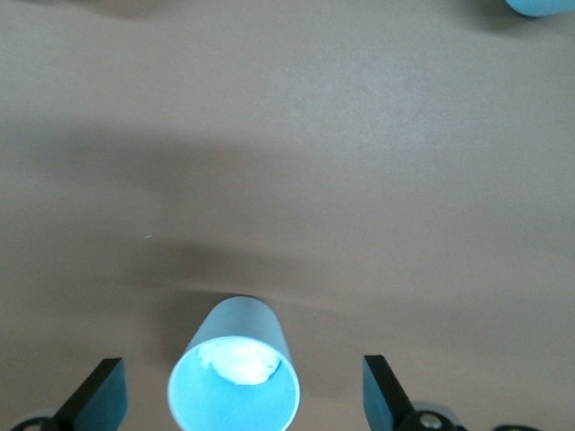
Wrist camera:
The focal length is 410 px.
Compute the depth difference, point x=37, y=367 minus point x=409, y=409. Report lengths in mm. Answer: 197
How much distance separates the camera from the paler blue cup at x=235, y=390? Report lengths in mm. Answer: 279
Please estimate how far the paler blue cup at x=235, y=390 lies from point x=37, y=367. Report lengths in mm. Answer: 167
camera to point x=36, y=284 distance pls
Report lengths in mm. Answer: 297
Let me know the depth of point x=337, y=389. Report lengths in mm. Answer: 327
